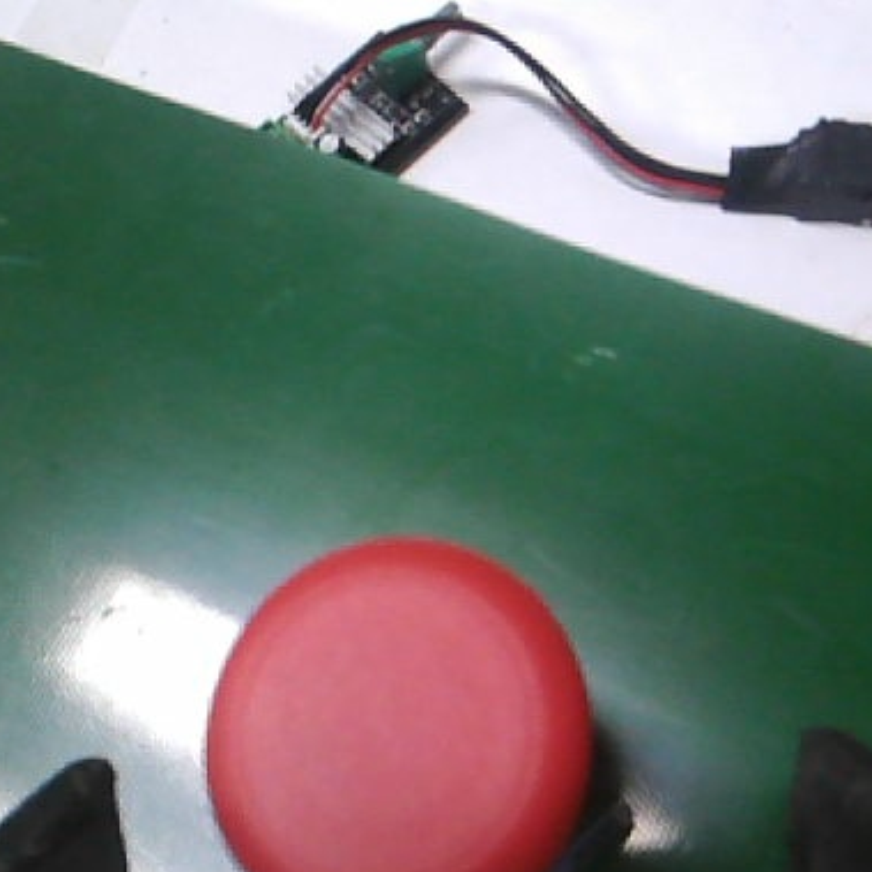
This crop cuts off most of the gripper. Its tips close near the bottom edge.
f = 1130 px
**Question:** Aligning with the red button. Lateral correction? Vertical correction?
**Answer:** left 0.7 cm, up 1.4 cm

